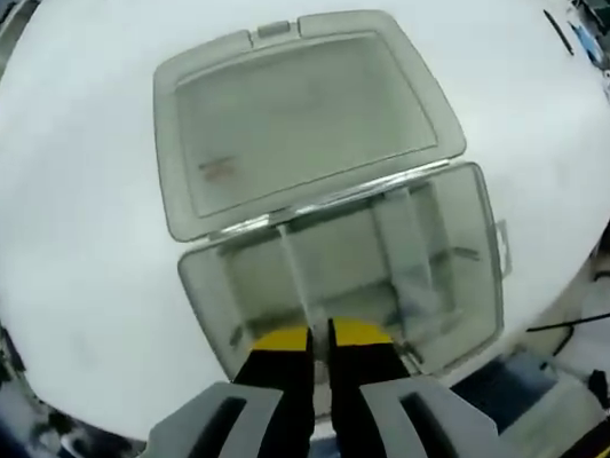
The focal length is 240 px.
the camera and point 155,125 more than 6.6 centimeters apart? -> yes
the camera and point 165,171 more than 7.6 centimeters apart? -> yes
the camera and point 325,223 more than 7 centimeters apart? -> yes
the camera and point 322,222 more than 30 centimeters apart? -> no
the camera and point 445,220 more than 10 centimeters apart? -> yes
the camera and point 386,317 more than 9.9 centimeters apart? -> yes
